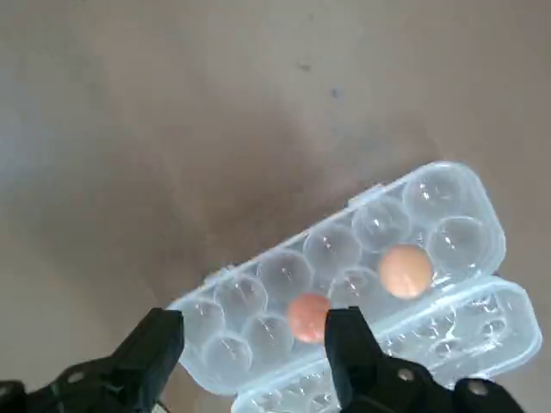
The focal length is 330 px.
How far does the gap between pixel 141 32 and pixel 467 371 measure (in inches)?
17.35

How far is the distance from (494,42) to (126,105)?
12.31 inches

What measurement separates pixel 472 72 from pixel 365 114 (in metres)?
0.091

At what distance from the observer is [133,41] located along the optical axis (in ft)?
0.922

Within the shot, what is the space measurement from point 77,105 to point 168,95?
0.280ft

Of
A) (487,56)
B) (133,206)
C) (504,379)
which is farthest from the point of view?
(504,379)

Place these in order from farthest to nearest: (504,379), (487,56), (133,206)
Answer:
(504,379)
(133,206)
(487,56)

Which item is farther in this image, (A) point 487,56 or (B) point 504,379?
(B) point 504,379

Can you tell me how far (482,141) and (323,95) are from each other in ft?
0.469

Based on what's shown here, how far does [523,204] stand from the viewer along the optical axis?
0.970 feet

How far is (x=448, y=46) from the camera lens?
0.879 ft

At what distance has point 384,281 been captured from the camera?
284 millimetres

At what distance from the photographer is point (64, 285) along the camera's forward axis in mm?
345

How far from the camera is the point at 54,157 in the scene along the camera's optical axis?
0.311 meters

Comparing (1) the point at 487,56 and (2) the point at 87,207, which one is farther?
(2) the point at 87,207

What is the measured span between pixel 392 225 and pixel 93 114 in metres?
0.284

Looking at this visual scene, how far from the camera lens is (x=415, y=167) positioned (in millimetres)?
294

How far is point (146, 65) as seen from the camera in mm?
285

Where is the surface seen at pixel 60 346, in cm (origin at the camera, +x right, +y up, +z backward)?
(-24.1, -15.1, -36.5)

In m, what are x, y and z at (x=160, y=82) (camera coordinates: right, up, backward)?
(-0.102, 0.111, -0.288)

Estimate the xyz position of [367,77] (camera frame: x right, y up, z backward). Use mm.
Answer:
(75, 112, -278)

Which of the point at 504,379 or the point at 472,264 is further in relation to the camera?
the point at 504,379

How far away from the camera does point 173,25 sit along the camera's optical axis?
276 millimetres
